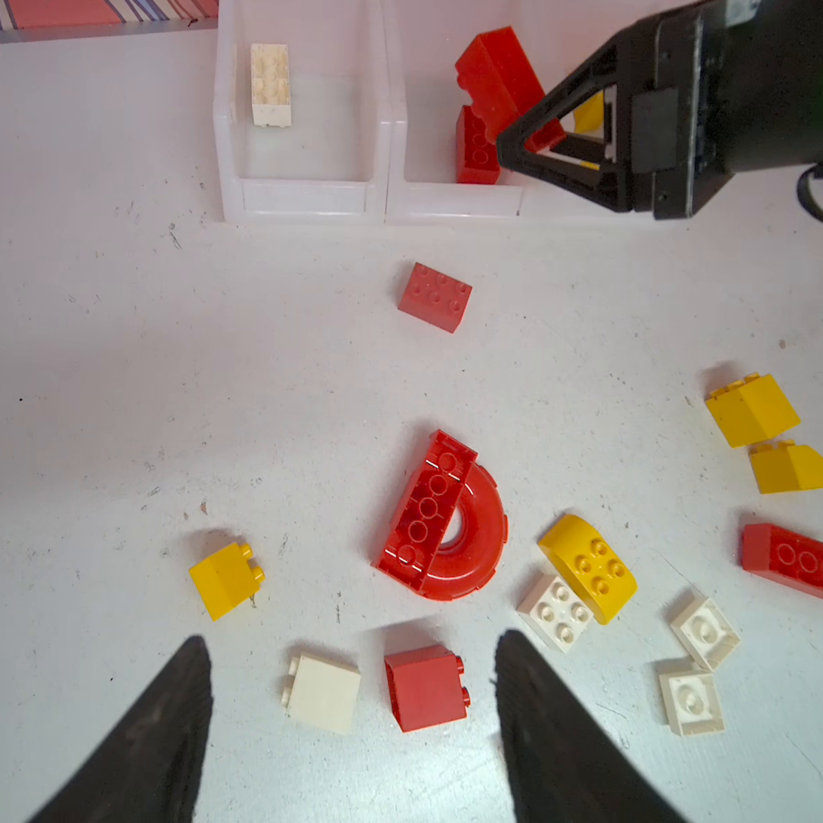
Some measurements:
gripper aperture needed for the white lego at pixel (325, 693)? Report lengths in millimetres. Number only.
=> 42
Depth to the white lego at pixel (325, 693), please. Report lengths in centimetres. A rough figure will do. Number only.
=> 27
